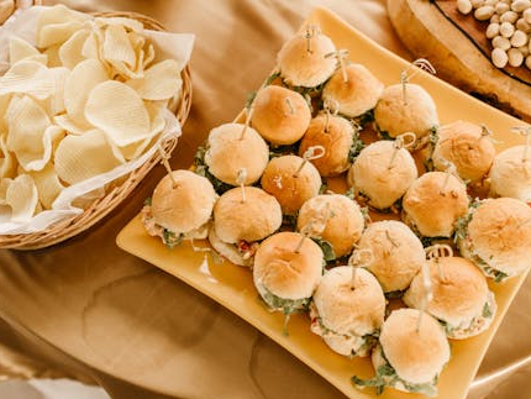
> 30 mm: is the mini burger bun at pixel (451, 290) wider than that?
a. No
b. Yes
b
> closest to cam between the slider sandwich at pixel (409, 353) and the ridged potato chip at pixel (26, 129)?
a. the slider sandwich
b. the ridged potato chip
a
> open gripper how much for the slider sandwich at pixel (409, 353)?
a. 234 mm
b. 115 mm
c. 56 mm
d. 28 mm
c
